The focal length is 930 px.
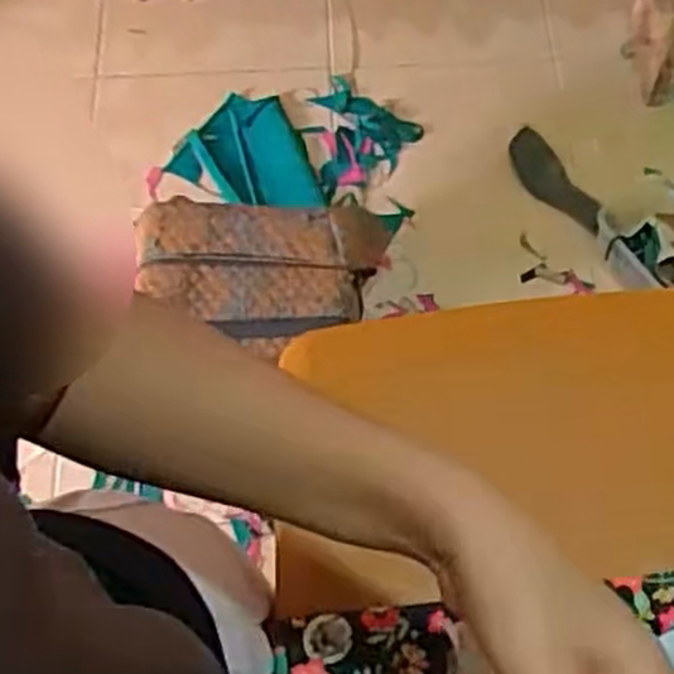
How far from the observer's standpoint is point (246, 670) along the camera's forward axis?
1.586ft

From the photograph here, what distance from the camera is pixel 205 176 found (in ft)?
5.064

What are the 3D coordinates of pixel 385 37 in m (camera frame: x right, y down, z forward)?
(0.089, -0.524, 1.619)

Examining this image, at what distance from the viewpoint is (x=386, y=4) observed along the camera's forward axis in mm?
1626

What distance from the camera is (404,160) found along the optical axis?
1545 mm

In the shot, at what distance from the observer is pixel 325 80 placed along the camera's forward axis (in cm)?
160.6

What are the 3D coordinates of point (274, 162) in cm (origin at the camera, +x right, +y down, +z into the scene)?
(-9.5, -28.5, 153.4)

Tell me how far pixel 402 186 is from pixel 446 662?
1083 mm

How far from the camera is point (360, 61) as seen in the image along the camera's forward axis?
5.334ft

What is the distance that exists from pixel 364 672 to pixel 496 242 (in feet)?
3.354

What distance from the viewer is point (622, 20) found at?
5.015 ft

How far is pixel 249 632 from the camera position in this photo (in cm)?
51.2

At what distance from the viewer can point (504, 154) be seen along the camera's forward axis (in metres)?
1.522

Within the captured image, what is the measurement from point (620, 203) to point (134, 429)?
3.922ft

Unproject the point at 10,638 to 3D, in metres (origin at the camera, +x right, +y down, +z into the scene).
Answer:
(-0.085, 0.080, 0.266)

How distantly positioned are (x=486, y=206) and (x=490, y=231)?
45mm

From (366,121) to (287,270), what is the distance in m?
0.477

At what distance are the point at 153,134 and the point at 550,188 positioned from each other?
0.715 metres
